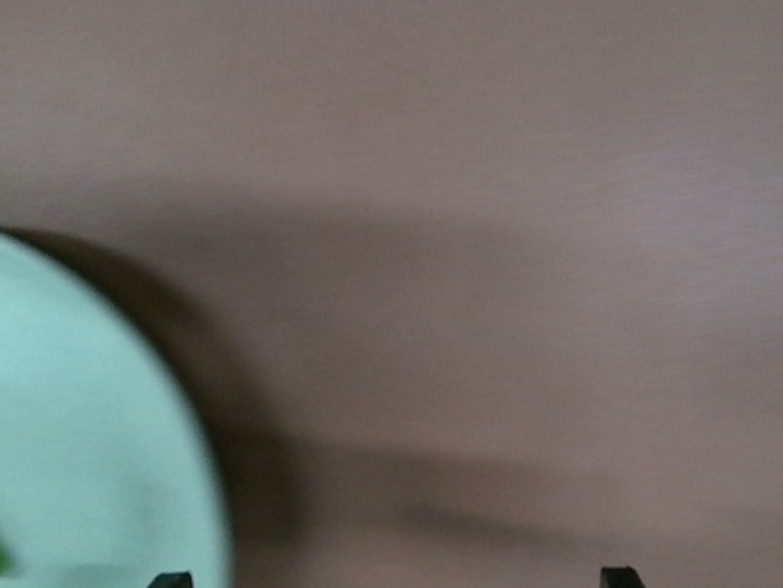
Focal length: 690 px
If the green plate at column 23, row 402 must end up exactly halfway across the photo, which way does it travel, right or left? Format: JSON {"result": "right"}
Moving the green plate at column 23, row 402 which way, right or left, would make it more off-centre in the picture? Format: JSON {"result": "left"}
